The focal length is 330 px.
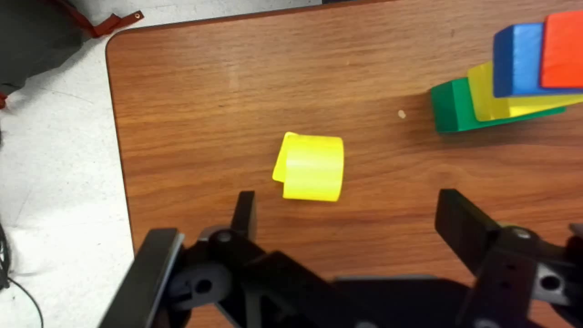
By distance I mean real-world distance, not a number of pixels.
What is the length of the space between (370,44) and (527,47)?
0.099 metres

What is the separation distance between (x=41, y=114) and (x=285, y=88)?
3.361 ft

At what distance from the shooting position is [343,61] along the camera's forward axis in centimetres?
22.0

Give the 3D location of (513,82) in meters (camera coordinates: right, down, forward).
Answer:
(0.093, -0.034, 0.140)

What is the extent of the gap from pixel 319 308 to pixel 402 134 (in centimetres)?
17.1

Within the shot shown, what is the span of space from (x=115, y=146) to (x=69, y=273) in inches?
15.84

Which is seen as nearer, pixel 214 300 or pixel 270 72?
pixel 214 300

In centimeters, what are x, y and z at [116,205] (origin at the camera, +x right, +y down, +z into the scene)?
(-50.7, 11.6, 96.9)

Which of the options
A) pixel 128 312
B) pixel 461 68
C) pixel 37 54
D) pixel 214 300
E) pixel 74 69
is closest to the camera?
pixel 128 312

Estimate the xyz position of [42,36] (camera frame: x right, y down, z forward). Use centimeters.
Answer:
(-61.1, -31.7, 82.1)

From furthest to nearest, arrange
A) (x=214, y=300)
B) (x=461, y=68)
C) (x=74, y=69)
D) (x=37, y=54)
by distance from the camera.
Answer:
(x=74, y=69)
(x=37, y=54)
(x=461, y=68)
(x=214, y=300)

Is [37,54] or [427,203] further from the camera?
[37,54]

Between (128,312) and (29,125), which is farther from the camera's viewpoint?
(29,125)

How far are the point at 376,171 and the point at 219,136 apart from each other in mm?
109

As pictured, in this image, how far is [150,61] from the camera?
0.736 ft

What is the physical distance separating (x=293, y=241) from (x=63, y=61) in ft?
3.223

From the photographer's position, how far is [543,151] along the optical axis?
220 mm

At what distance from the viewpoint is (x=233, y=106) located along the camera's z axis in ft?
0.740

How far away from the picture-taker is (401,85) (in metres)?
0.220

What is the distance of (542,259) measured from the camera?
0.362 feet

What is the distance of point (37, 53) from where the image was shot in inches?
32.90

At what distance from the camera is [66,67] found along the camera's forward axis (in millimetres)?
943

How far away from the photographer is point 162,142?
0.229 meters
